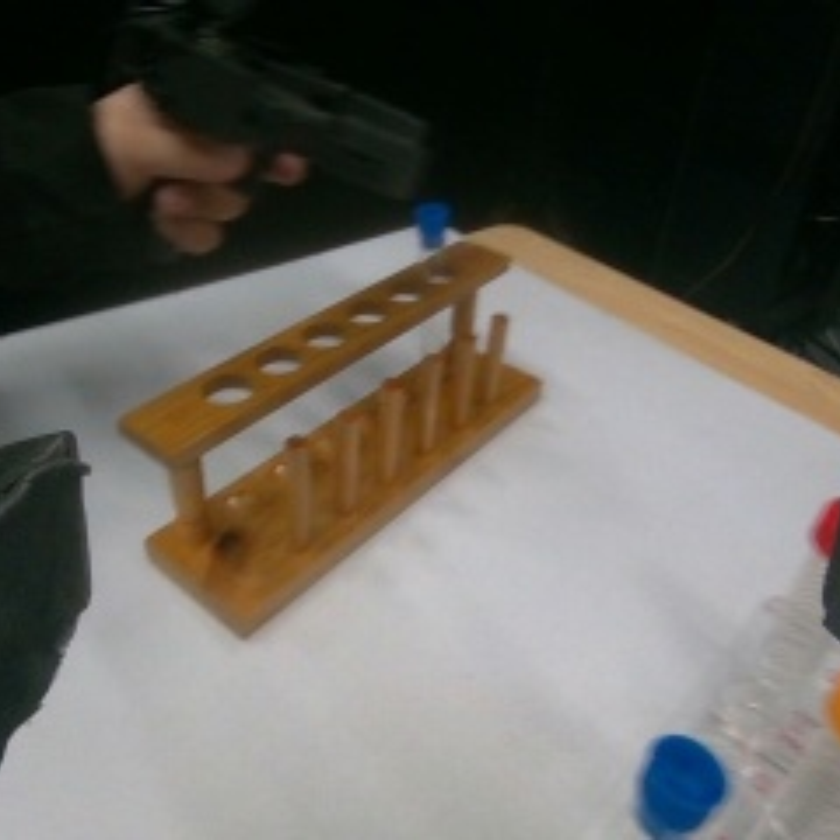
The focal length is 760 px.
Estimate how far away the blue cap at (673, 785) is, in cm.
15.4
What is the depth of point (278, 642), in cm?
32.0
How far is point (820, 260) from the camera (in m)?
1.59
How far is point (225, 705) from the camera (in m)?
0.29
